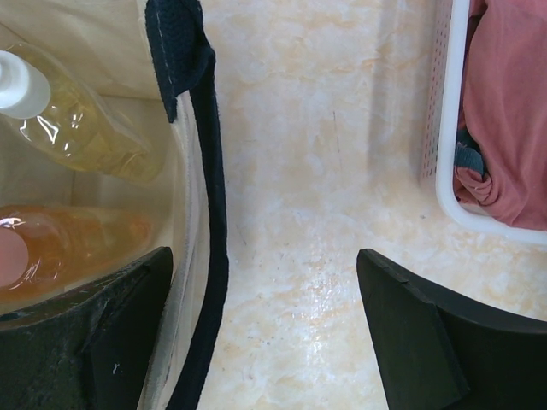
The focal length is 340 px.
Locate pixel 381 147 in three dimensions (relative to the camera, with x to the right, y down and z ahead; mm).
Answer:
(120, -67, 372)

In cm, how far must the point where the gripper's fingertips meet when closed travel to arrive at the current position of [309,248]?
21.9

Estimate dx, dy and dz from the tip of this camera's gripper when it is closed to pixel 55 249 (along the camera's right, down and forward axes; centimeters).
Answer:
(-11.5, 0.3, 3.2)

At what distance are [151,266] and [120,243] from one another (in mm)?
151

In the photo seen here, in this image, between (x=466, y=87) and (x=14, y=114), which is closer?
(x=14, y=114)

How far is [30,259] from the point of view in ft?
0.551

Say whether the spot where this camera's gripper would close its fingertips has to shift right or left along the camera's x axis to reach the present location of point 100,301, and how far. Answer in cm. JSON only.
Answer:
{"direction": "left", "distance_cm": 4.1}

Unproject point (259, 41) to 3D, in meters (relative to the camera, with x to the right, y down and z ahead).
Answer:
(-0.015, -0.181, 0.362)

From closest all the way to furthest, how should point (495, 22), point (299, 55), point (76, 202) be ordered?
1. point (495, 22)
2. point (76, 202)
3. point (299, 55)

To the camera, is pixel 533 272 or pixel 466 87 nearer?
pixel 466 87

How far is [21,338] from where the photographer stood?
59mm

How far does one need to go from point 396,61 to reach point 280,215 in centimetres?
21.8

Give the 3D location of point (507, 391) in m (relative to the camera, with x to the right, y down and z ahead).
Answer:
(0.043, 0.033, 0.060)

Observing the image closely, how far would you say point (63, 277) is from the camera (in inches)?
7.48

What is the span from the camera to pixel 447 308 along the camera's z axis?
82mm

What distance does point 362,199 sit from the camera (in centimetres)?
36.9

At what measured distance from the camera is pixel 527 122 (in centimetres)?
27.0

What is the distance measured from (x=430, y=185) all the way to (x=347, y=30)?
0.195 meters

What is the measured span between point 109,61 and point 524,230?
0.358m

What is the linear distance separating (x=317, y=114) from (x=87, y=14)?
23.1 cm

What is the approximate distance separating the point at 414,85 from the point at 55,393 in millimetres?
409

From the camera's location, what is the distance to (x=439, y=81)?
32.9 centimetres

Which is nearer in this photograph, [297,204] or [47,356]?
[47,356]

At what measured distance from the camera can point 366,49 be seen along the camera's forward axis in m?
0.372

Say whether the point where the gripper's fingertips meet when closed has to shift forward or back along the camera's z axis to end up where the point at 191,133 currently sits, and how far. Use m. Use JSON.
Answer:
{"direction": "back", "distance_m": 0.037}

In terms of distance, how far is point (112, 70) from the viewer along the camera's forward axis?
10.81 inches

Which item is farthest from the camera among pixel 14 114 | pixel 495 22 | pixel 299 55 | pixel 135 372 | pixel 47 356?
pixel 299 55
